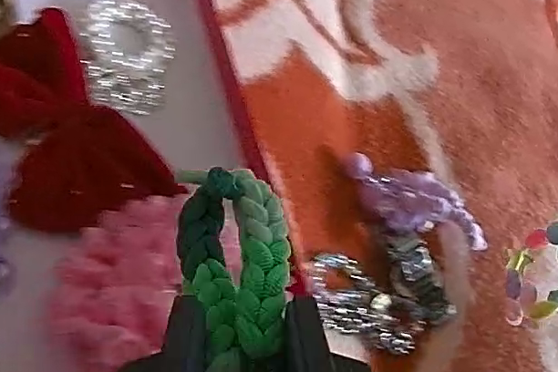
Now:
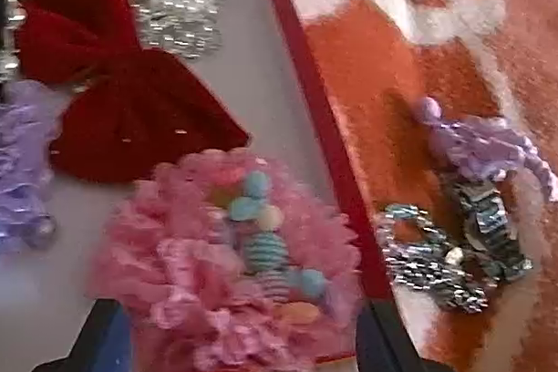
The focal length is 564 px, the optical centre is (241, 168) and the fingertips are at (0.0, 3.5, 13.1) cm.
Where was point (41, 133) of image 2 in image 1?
out of view
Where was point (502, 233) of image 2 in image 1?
[427, 281]
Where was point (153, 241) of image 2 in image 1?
[101, 284]
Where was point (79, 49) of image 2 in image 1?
[34, 104]
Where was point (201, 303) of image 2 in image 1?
[144, 342]
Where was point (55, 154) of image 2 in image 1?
[12, 203]
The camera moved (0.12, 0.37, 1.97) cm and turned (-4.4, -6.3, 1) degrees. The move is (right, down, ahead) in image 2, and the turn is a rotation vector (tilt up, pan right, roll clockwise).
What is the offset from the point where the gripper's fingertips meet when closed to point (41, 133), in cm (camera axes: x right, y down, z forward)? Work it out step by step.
Match in image 1: out of view, so can't triangulate
Depth ~ 19.2 cm
Right of the camera ~ -7.1 cm
Down from the camera ~ -1.2 cm
From the fingertips = (right, down, depth) - fingertips = (-7.1, -1.2, 19.2) - (0.0, 3.5, 13.1) = (-7.1, -4.7, 6.1) cm
Between the fingers? no
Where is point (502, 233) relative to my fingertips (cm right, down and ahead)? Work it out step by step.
Match in image 1: (427, 281)
Lens distortion: too large to triangulate
Depth ~ 27.5 cm
Right of the camera ~ 13.8 cm
Down from the camera ~ 3.4 cm
From the fingertips = (right, down, depth) - fingertips = (13.8, 3.4, 27.5) - (0.0, 3.5, 13.1) = (13.8, -0.1, 14.4) cm
Between the fingers? no
